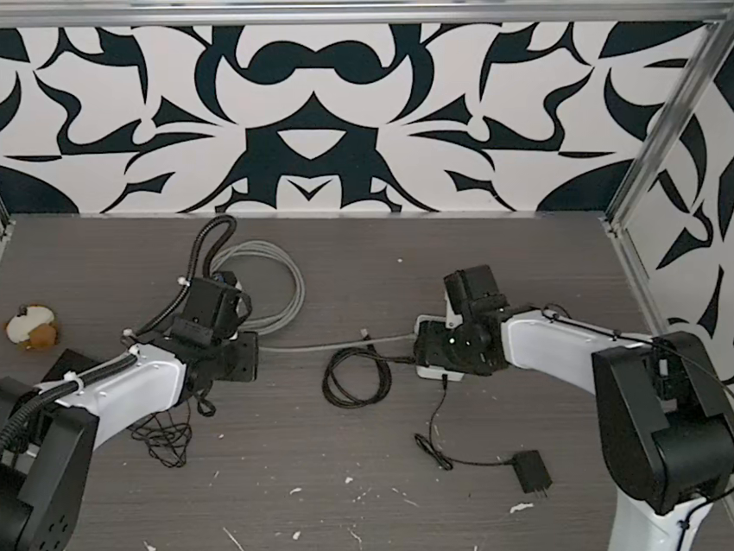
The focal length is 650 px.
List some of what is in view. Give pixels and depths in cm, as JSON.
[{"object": "brown white round toy", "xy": [35, 328], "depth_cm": 104.4}]
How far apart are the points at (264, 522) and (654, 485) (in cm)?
50.4
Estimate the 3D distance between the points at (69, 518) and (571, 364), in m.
0.481
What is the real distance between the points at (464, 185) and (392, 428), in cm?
52.7
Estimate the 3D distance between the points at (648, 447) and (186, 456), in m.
0.605
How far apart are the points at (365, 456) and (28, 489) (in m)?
0.560
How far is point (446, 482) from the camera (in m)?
0.913
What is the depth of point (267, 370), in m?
1.030
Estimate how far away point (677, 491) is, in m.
0.536
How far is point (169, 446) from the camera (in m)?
0.935
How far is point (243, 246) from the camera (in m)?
1.169
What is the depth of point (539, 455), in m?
0.917
